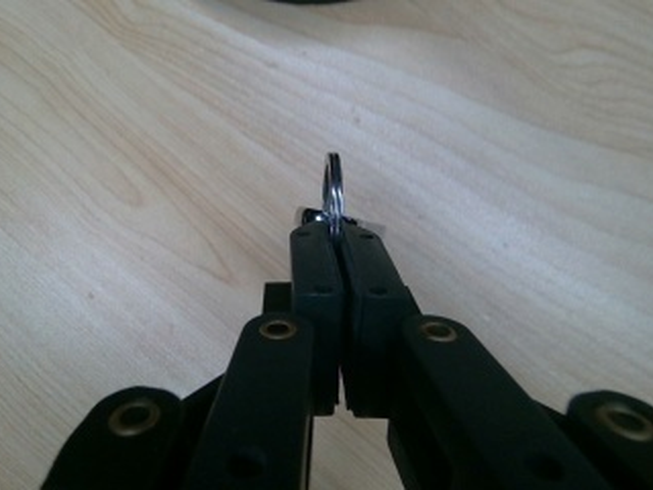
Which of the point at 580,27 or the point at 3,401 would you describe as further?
the point at 580,27

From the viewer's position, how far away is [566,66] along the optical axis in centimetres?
18.1

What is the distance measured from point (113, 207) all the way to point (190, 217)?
3.2 centimetres

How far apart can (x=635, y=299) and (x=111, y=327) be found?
194 mm

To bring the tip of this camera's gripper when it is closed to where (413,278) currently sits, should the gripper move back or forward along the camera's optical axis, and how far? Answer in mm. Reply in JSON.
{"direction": "forward", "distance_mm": 55}

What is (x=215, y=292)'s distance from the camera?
0.546 feet

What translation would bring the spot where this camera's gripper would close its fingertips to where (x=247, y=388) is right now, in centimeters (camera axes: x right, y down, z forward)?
(-1.1, 1.3, -5.3)

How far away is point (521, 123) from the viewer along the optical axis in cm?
17.8

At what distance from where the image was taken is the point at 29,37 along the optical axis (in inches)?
7.19

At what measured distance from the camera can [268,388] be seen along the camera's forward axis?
6.0cm

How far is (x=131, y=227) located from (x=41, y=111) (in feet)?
0.216

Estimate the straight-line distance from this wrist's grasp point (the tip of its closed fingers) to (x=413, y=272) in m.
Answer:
0.064

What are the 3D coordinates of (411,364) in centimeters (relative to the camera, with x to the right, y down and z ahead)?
(1.3, 1.9, 7.0)

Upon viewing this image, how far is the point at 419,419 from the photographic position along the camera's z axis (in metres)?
0.068

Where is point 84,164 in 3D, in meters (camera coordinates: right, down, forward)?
(-0.099, -0.033, 0.174)

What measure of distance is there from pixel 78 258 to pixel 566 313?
18.5cm

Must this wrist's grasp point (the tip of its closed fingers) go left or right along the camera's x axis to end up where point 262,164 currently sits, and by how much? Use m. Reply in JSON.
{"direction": "left", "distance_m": 0.026}

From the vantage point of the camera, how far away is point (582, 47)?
0.183 meters

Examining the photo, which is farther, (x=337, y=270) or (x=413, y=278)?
(x=413, y=278)

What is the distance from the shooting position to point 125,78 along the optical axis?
0.590ft

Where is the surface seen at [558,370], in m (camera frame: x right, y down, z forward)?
(0.082, 0.045, 0.163)

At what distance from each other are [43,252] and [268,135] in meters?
0.101

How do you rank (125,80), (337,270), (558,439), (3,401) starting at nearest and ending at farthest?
(558,439), (337,270), (3,401), (125,80)

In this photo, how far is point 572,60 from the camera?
18.2cm

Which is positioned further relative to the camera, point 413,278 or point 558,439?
point 413,278

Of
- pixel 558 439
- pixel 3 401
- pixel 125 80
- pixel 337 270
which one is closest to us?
pixel 558 439

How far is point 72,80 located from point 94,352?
0.114m
